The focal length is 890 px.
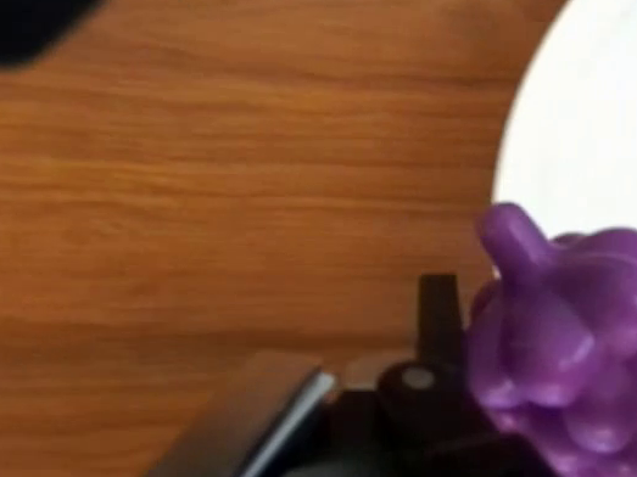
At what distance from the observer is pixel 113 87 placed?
316 millimetres

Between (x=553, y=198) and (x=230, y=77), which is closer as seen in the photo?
(x=553, y=198)

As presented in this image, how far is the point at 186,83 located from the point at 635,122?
156mm

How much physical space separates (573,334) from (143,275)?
0.217 meters

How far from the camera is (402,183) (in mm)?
319

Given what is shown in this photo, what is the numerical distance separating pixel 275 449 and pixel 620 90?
23.1 centimetres

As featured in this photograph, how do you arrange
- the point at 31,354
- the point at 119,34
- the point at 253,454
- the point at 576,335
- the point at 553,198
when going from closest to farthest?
the point at 253,454, the point at 576,335, the point at 553,198, the point at 119,34, the point at 31,354

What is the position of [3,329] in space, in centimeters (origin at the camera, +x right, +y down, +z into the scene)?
(-11.3, 3.3, 34.3)

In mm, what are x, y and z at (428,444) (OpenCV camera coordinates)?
(13, 25, 107)

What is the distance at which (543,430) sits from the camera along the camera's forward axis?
15.2cm

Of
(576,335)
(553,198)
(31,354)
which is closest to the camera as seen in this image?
(576,335)

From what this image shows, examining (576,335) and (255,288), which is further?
(255,288)

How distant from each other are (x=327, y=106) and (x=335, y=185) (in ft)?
0.093

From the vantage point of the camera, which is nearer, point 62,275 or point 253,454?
point 253,454

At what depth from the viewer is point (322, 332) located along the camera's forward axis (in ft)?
1.105

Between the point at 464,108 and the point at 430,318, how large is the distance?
0.178 metres

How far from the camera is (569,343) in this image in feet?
0.471

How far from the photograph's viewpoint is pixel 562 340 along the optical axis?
144mm

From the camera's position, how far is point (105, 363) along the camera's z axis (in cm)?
34.5

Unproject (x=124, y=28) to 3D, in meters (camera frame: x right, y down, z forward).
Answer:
(-0.064, -0.070, 0.310)

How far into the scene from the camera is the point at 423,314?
0.147 metres

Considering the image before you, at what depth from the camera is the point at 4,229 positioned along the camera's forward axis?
33.3cm

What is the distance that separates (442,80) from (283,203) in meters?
0.072
